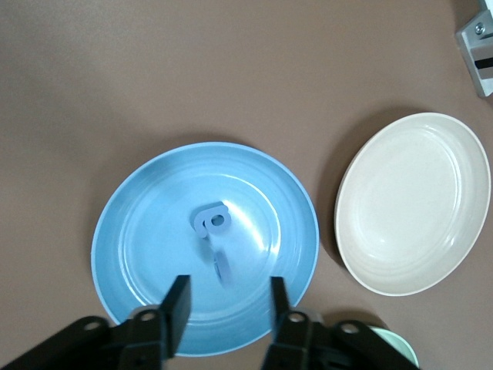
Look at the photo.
(1) fingers -> the round blue plate at x=147, y=200: lateral, vertical, depth?
(A) 0.07 metres to the left, 0.04 metres down, 0.09 metres forward
(B) 0.07 metres to the right, 0.04 metres up, 0.09 metres forward
(C) 0.07 metres to the right, 0.04 metres down, 0.09 metres forward
(D) 0.07 metres to the left, 0.04 metres up, 0.09 metres forward
Solution: (D)
(2) What's the horizontal offset of the beige-pink plate at x=416, y=201 from the tool tip in this view?
(A) 0.20 metres to the right
(B) 0.20 metres to the left
Solution: (A)
(3) How should the TCP move, along its own three axes, to reach the small blue letter at x=210, y=220?
(A) 0.02 metres to the right, 0.02 metres up, 0.10 metres forward
(B) 0.02 metres to the left, 0.02 metres up, 0.10 metres forward
(C) 0.02 metres to the left, 0.02 metres down, 0.10 metres forward
(D) 0.02 metres to the right, 0.02 metres down, 0.10 metres forward
Solution: (B)
(4) Vertical misalignment, gripper frame, to the beige-pink plate at x=416, y=201: how much and which way?
(A) 0.03 metres up
(B) 0.03 metres down
Solution: (A)
(5) Tell me how much farther the gripper must advance to line up with the beige-pink plate at x=416, y=201.
(A) 0.32 metres
(B) 0.17 metres
(C) 0.59 metres
Solution: (B)
